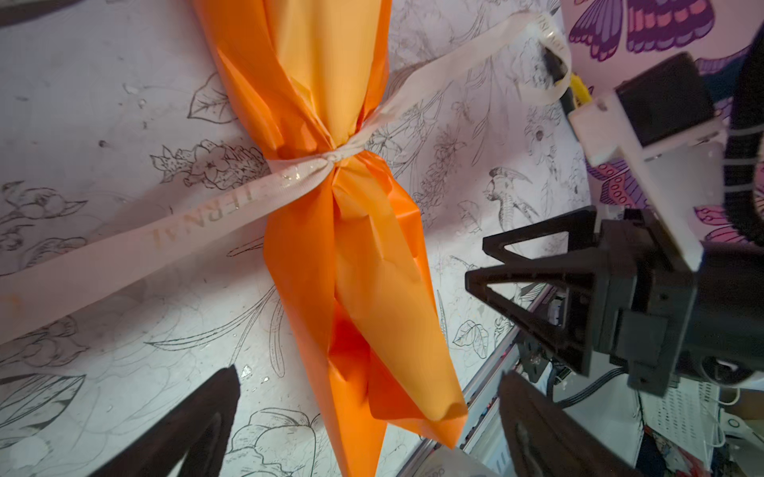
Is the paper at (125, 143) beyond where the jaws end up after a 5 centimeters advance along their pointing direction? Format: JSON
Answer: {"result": true}
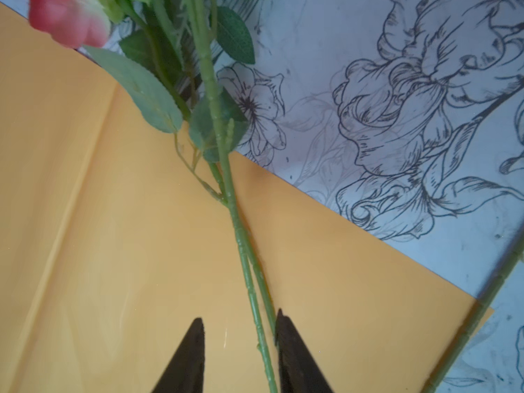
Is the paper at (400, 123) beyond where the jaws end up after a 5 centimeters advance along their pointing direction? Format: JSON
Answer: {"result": true}
